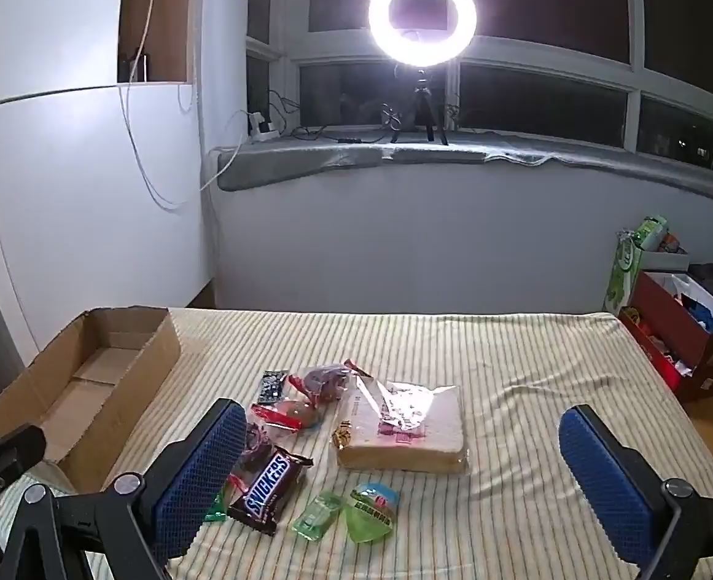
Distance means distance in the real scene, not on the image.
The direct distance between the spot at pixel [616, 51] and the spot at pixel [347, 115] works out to 129.9 cm.
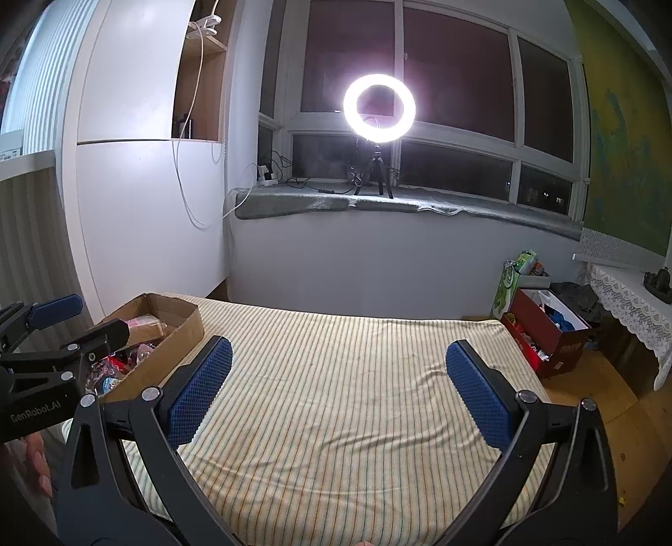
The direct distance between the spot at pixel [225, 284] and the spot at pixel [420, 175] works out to 128.3 cm.
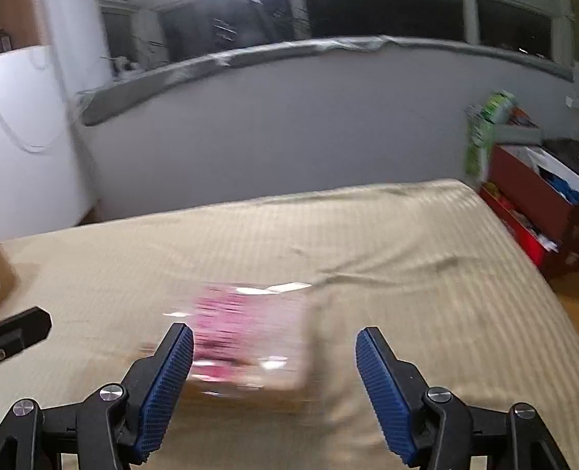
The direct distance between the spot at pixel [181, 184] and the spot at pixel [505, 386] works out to 84.6 cm.
